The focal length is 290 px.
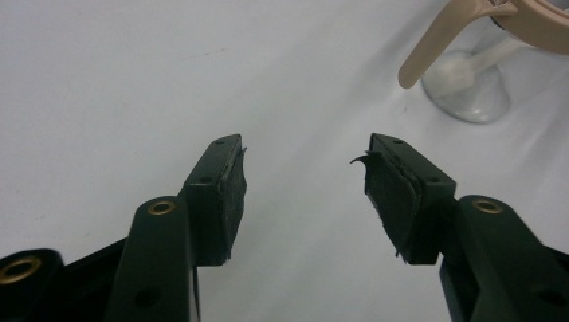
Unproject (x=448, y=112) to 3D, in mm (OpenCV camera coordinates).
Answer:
(130, -39, 230)

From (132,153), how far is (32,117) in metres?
0.079

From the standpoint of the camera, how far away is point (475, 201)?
7.2cm

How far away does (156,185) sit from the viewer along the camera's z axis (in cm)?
19.1

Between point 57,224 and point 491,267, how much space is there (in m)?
0.218

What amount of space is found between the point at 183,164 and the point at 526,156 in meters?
0.255

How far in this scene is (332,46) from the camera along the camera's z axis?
0.250 meters

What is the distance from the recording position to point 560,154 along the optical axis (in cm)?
22.3

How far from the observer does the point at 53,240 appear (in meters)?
0.174

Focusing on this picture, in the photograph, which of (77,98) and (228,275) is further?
(77,98)

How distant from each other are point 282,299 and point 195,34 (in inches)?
8.50

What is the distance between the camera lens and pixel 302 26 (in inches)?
10.10

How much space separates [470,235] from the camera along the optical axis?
0.210 ft

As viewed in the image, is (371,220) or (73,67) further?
(73,67)

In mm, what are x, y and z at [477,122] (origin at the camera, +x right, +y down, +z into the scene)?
(152, -30, 228)

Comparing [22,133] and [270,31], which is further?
[270,31]

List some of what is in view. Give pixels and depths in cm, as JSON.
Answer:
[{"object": "beige clasp lever", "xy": [435, 42], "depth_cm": 16.2}]

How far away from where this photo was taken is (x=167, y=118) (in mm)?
211
